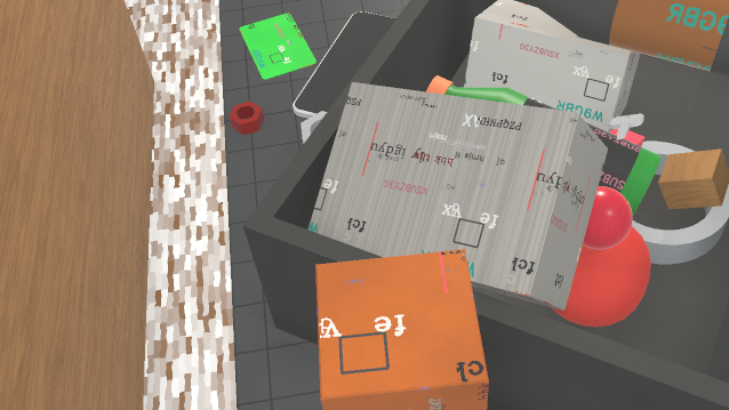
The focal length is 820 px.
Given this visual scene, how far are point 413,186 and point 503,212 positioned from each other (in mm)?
60

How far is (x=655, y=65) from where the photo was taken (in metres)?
0.737

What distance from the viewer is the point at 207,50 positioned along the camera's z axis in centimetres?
181.2

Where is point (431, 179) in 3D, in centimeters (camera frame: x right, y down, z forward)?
(3.9, -1.5, 47.9)

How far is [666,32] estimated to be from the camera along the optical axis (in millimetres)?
584

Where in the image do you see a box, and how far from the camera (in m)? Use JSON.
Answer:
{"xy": [403, 378], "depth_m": 0.341}

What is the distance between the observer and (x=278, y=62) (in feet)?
2.579

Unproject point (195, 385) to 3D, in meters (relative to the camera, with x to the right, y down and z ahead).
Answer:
(-0.264, 0.283, 1.288)

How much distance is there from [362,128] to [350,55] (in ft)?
0.912

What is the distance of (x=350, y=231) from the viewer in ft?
1.634

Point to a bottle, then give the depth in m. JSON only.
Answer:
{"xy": [650, 11], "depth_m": 0.584}

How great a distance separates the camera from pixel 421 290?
36.9 cm

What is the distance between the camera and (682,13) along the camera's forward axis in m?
0.576

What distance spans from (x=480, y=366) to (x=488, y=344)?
132mm

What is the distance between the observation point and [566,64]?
0.643 metres
